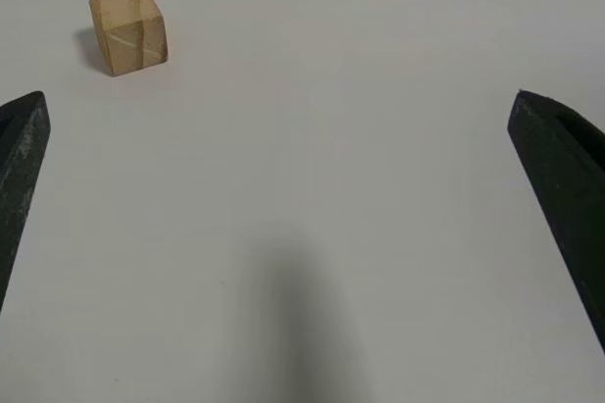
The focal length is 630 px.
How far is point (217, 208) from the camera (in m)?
0.218
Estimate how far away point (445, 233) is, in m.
0.207
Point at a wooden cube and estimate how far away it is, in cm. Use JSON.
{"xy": [129, 24], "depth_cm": 25.2}
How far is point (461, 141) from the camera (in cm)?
23.3
